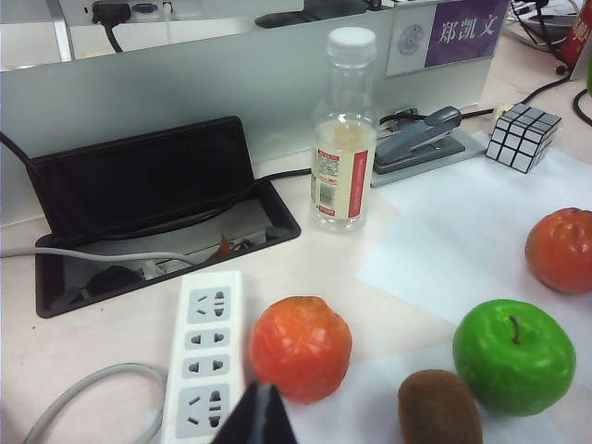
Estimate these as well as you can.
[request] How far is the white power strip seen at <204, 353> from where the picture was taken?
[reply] 31.8 centimetres
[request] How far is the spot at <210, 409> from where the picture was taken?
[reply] 29.0 centimetres
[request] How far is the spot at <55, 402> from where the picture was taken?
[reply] 32.1 centimetres
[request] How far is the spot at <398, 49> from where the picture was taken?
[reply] 52.5 centimetres
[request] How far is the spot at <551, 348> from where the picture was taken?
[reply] 28.5 centimetres
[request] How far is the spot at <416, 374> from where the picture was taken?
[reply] 29.7 centimetres
